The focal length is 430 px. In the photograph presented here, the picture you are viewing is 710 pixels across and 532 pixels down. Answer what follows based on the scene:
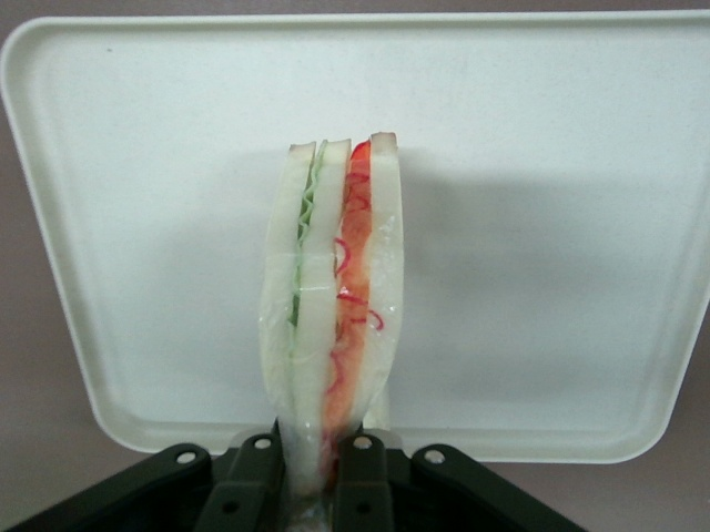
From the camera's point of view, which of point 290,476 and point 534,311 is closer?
point 290,476

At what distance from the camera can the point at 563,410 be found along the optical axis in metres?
0.287

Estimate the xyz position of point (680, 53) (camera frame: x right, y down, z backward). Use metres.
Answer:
(0.156, -0.106, -0.208)

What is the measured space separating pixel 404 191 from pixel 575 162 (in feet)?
0.301

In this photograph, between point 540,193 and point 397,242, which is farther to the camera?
point 540,193

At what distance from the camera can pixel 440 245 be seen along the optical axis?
0.248 metres

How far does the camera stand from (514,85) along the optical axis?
0.708ft

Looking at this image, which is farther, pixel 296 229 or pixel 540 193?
pixel 540 193

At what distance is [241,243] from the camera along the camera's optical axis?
0.252m

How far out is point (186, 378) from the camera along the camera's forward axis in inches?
11.37

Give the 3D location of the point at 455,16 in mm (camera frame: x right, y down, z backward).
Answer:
(46, -122, -203)

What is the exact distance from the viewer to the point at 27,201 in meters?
0.249

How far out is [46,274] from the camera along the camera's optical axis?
26.6 centimetres

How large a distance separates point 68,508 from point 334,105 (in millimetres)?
196

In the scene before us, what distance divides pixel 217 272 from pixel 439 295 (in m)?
0.135

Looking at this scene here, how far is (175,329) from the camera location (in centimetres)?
27.6

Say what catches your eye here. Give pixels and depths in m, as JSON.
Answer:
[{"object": "sandwich", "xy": [333, 299], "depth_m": 0.129}]

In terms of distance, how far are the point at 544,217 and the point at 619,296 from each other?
7.1 centimetres
